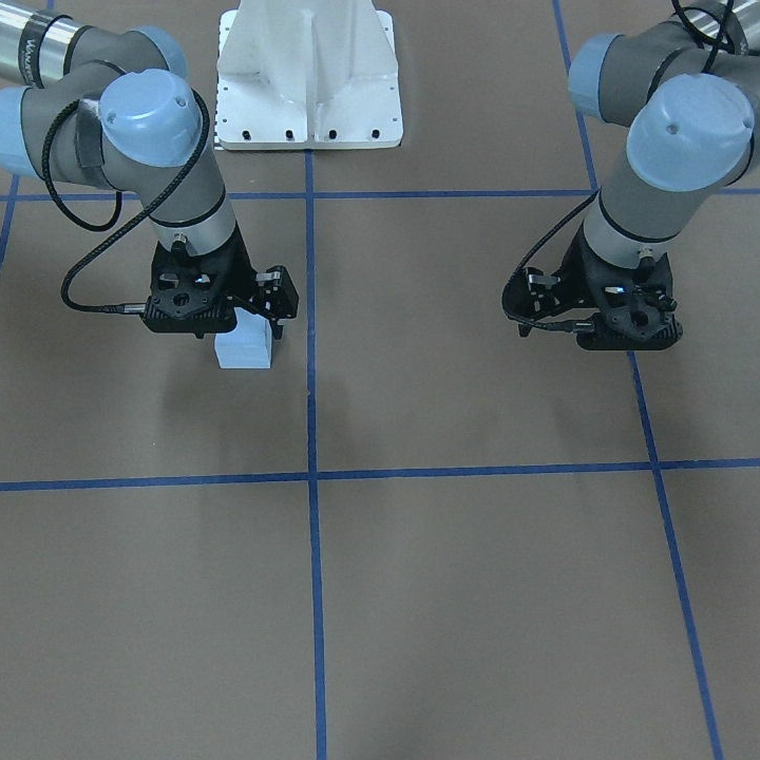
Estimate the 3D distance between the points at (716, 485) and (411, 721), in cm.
44.2
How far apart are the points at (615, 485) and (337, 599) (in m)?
0.348
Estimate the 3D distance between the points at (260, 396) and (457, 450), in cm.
24.3
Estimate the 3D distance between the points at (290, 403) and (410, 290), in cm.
21.8
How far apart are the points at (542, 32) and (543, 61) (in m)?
0.061
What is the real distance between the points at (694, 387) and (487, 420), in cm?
26.9
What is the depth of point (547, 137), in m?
1.061
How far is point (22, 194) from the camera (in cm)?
97.5
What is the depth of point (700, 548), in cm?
81.9
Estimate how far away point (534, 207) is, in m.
1.010
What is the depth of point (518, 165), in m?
1.037
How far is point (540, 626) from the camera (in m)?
0.779
